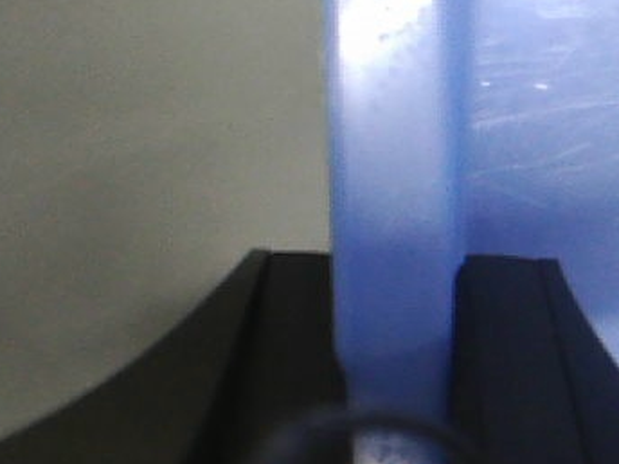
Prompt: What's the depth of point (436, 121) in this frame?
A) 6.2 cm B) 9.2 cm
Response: B

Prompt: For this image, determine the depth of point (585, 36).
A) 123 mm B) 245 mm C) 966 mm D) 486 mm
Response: A

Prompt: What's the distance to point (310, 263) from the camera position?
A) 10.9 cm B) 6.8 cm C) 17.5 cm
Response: A

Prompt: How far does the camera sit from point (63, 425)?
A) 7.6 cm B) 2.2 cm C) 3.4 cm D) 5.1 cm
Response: A

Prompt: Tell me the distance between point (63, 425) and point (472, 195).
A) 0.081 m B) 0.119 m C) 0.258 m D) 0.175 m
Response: A

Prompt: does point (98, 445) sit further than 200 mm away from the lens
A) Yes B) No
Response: B

